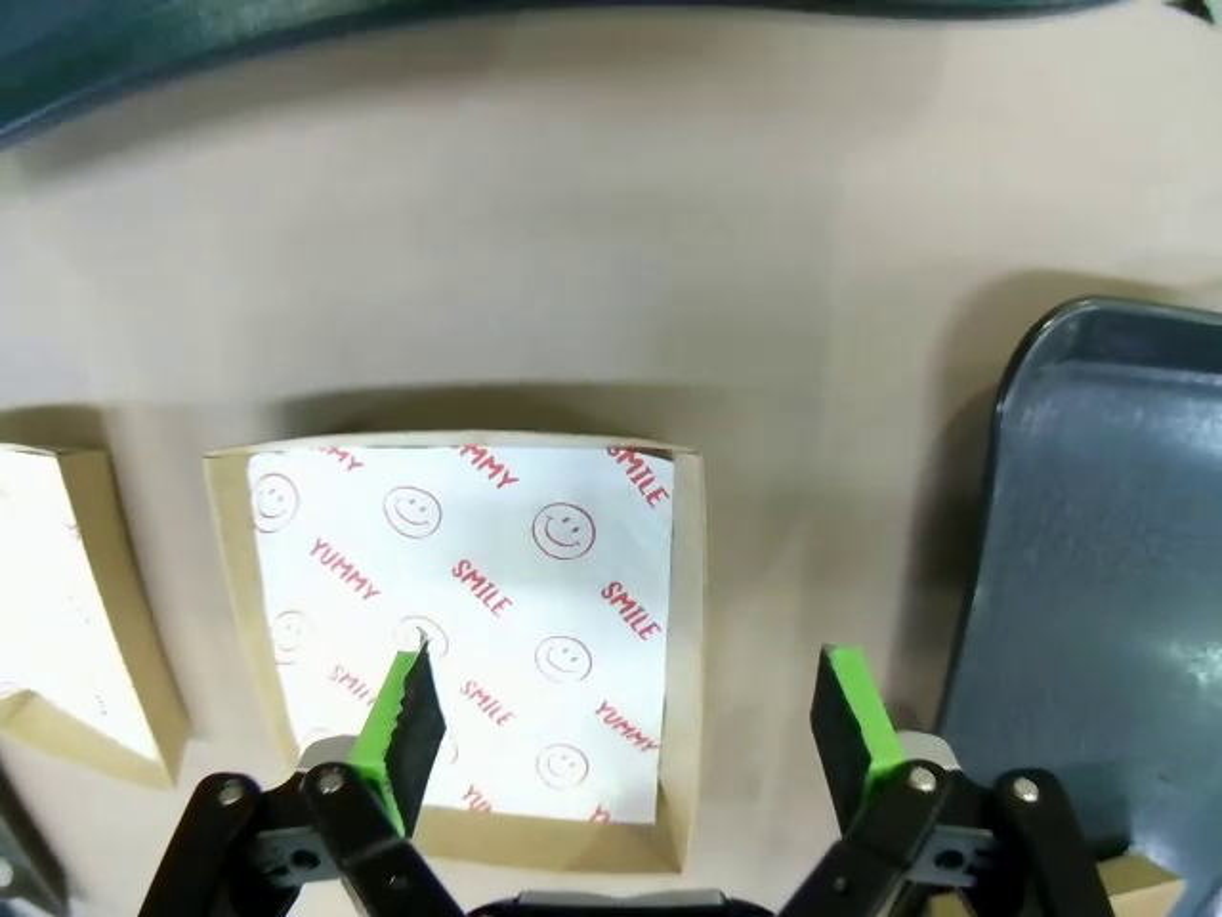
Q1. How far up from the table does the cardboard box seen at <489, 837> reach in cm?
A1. approximately 2.7 centimeters

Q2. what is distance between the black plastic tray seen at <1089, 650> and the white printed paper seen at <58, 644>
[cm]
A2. approximately 41.6 centimeters

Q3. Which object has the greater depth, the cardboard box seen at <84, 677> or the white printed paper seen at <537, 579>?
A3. the cardboard box

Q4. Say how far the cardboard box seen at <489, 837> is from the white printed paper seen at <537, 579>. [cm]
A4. approximately 10.3 centimeters

